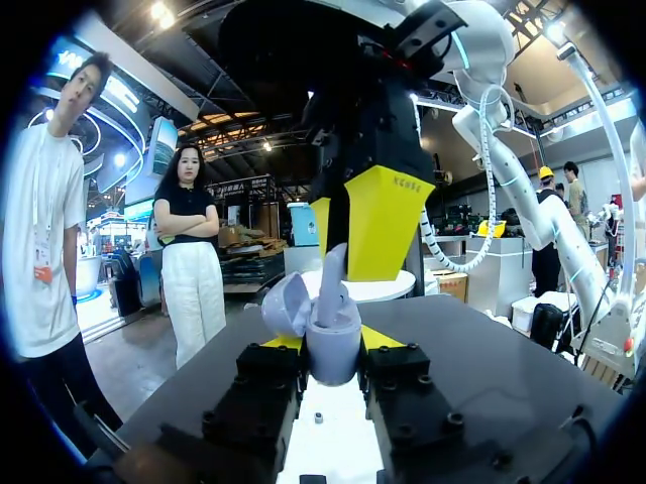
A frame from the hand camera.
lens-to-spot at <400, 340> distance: 39 centimetres.
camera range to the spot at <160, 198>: 81 centimetres.
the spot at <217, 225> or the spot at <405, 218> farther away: The spot at <217, 225>.
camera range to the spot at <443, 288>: 210 centimetres.
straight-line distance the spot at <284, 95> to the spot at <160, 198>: 427 centimetres.
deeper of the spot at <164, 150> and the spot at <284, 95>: The spot at <284, 95>.
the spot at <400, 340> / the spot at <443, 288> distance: 204 centimetres.
